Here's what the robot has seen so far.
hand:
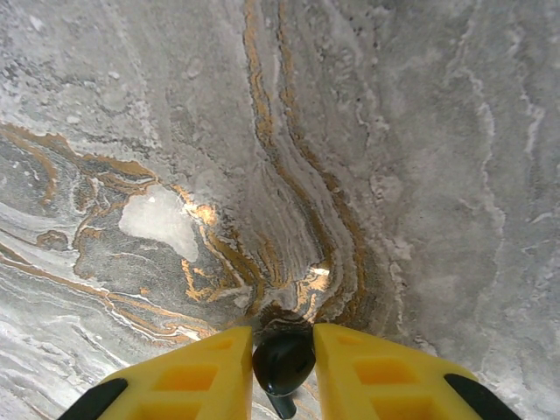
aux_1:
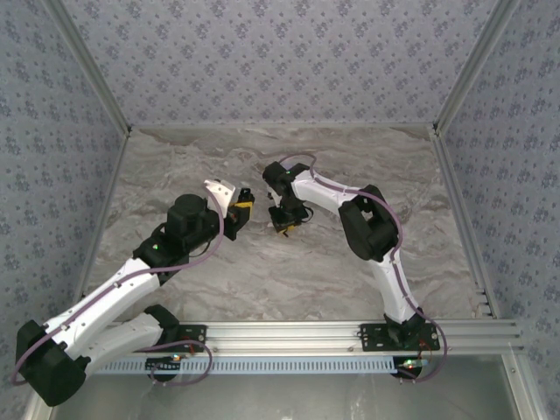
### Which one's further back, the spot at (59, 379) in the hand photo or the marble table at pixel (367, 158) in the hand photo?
the spot at (59, 379) in the hand photo

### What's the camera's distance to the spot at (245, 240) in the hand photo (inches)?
3.3 inches

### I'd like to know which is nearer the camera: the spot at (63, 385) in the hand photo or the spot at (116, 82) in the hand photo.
the spot at (116, 82) in the hand photo

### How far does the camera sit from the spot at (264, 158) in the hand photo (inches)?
2.9 inches

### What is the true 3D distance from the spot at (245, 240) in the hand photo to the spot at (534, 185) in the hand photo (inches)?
2.4 inches

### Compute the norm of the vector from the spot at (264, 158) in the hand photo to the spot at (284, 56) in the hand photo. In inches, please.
0.8 inches

